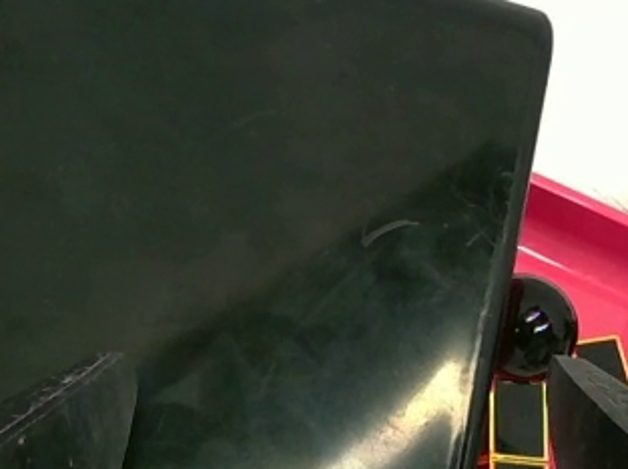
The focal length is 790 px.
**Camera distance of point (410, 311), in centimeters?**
~18.1 centimeters

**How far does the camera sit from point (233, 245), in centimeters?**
~18.3 centimeters

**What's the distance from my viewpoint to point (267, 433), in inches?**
~6.6 inches

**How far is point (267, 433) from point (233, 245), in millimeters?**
~44 millimeters

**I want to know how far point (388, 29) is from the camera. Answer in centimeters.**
~21.3 centimeters

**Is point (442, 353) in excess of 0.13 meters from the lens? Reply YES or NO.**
YES

